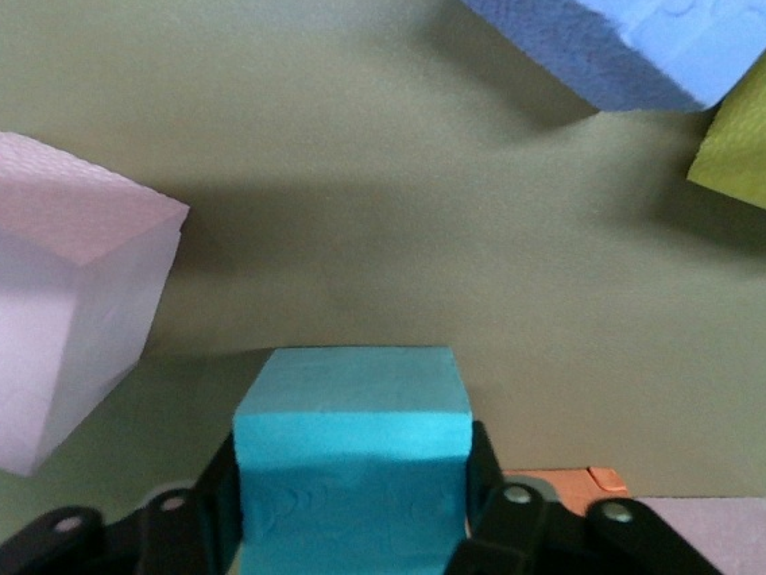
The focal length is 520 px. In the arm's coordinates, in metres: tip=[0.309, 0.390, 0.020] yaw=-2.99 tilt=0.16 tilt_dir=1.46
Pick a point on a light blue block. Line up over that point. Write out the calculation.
Light blue block: at (351, 460)
Going straight down, the gripper lands at: (359, 443)
Offset right in the picture ≈ 0.001 m
Offset up in the picture ≈ 0.016 m (measured in the arm's xy plane; from this camera angle, the point appears below the landing spot)
Picture right, in the arm's axes = (cos(yaw), sin(yaw)) = (cos(-2.99), sin(-2.99)) = (-0.989, -0.151)
Picture up, in the arm's axes = (-sin(yaw), cos(yaw)) = (0.151, -0.989)
Move = offset right × picture right + offset up × picture up = 0.001 × (-0.989, -0.151) + 0.016 × (0.151, -0.989) = (0.001, -0.016) m
New position = tip + move = (0.309, 0.390) + (0.001, -0.016) = (0.310, 0.374) m
Length of the move = √(0.001² + (-0.016)²) = 0.016 m
Lined up to begin with (within 0.02 m)? 0.016 < 0.02, so yes
